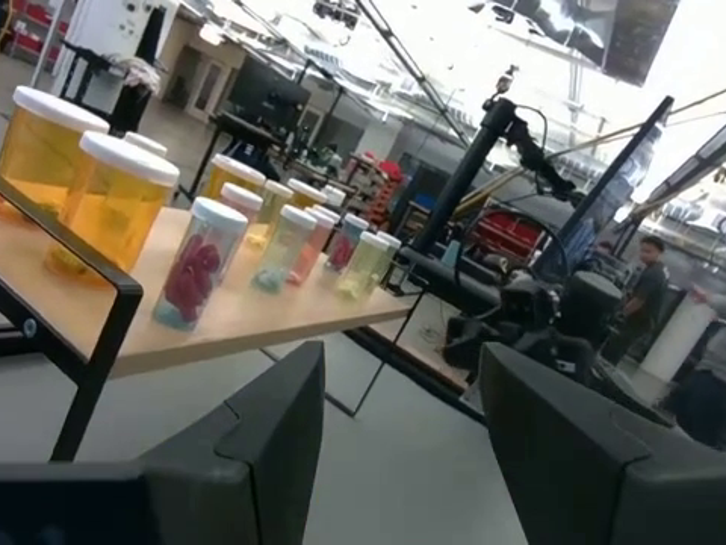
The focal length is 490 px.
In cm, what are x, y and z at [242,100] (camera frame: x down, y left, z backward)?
(-135.4, 95.0, -386.4)

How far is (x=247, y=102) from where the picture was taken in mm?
3864

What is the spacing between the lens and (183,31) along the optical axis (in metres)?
3.798

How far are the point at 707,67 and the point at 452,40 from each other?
5.060ft

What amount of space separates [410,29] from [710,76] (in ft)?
6.193

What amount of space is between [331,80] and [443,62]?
0.842 meters

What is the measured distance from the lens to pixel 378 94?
144.08 inches

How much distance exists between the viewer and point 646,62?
285.7 centimetres

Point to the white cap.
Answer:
[55,103]

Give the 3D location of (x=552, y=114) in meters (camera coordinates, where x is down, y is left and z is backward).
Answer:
(-1.098, -1.319, -3.412)

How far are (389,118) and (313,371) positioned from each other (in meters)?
3.788

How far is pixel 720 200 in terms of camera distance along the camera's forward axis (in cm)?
305.7

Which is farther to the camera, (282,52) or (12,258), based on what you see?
(282,52)

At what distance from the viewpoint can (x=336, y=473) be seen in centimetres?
38.9

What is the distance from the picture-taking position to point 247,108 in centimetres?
387.1

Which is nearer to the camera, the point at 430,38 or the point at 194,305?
the point at 194,305

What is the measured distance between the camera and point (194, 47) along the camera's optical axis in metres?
3.817

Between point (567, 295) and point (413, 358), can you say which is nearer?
point (567, 295)
